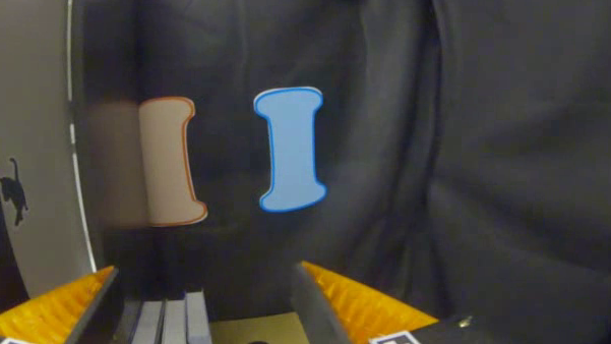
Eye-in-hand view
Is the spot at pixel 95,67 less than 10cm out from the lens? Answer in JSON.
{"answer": false}

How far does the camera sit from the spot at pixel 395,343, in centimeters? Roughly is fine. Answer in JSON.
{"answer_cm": 8}

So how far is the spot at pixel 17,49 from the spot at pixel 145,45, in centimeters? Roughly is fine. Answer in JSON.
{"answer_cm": 45}

